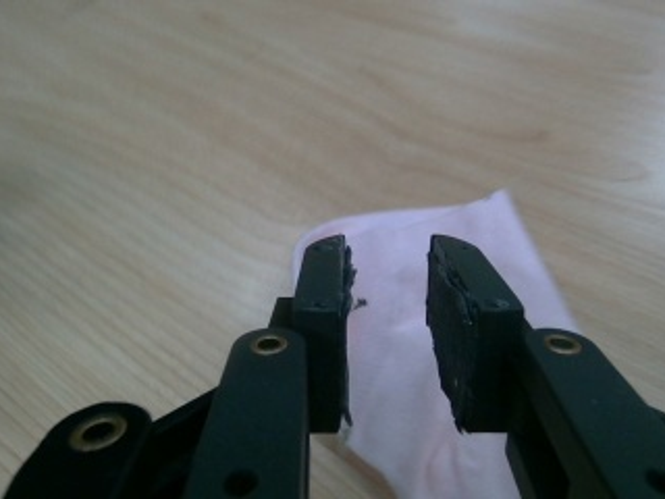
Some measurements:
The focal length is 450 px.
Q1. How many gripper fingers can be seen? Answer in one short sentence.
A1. There are two gripper fingers in view.

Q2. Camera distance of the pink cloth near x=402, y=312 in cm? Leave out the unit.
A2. 15.6

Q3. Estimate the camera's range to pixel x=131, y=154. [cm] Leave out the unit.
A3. 21.9

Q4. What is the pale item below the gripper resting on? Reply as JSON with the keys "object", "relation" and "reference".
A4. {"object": "pale pink cloth", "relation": "on", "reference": "wood-grain surface"}

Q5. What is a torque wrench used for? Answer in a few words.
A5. Tightening bolts to a set torque

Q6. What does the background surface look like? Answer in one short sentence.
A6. It is a light brown surface with a wood-grain pattern.

